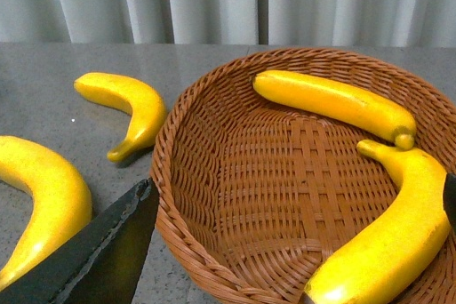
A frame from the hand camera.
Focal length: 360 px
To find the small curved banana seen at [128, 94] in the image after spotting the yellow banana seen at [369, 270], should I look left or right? Left
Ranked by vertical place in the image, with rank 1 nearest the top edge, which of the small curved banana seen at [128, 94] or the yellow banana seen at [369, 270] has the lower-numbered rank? The small curved banana
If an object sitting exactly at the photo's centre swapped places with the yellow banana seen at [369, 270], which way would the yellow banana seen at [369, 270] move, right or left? Left
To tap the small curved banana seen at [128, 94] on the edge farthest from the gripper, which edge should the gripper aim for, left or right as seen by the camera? Left
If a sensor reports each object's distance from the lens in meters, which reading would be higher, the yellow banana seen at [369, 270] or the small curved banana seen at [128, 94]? The small curved banana
